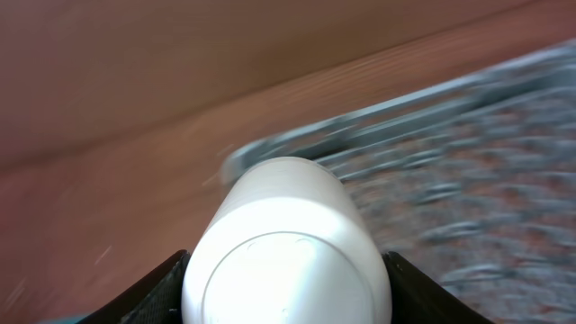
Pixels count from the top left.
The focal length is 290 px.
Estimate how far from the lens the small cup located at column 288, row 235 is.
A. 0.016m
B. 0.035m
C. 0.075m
C.
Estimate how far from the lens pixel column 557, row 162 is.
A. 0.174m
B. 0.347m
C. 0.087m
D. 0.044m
B.
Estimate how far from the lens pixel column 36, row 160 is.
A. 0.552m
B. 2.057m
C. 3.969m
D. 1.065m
A.
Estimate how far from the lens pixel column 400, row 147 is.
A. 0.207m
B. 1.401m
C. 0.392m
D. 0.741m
C.
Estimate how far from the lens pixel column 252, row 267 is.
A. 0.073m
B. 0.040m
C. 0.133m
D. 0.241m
A.
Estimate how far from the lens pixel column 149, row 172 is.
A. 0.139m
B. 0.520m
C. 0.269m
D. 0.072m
B.
